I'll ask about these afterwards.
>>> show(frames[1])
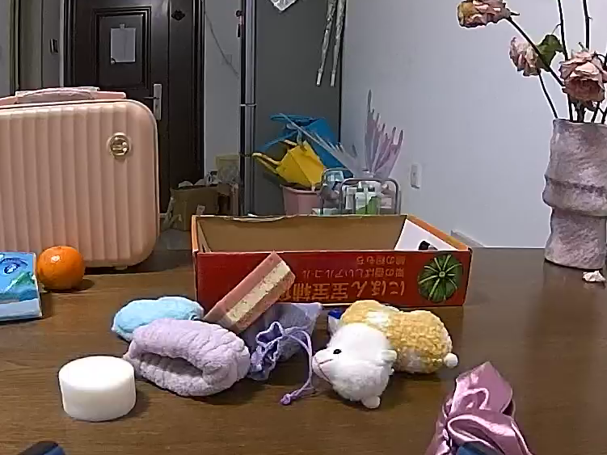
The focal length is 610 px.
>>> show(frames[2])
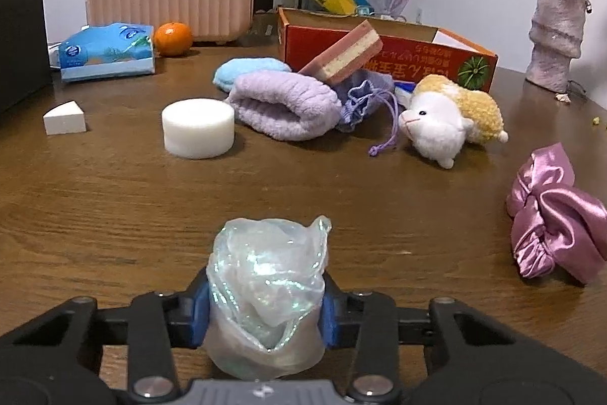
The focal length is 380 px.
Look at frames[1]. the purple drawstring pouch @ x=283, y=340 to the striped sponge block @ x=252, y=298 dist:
4.4 cm
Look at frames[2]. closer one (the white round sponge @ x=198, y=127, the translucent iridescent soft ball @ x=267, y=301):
the translucent iridescent soft ball
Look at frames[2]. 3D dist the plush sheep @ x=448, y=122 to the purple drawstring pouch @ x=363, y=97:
8.0 cm
